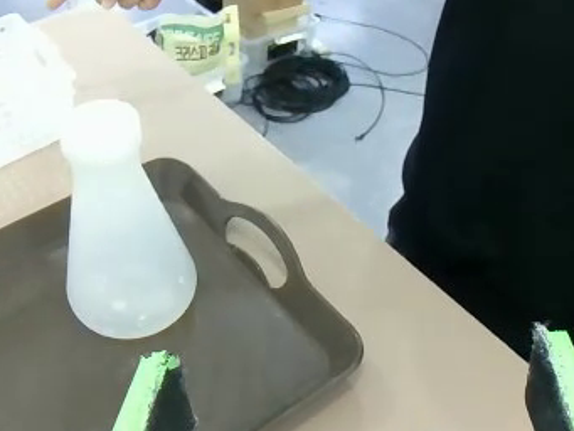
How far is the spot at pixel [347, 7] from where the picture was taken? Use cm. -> Depth: 266.8 centimeters.
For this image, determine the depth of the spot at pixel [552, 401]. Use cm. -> Somewhere near 10.8 centimeters.
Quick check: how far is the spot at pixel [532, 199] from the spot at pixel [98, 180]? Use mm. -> Roughly 327 millimeters in a straight line.
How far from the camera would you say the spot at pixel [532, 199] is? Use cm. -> 46.3 centimeters from the camera.
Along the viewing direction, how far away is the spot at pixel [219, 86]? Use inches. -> Maybe 78.3 inches.
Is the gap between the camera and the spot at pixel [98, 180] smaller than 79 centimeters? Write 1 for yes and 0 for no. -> 1
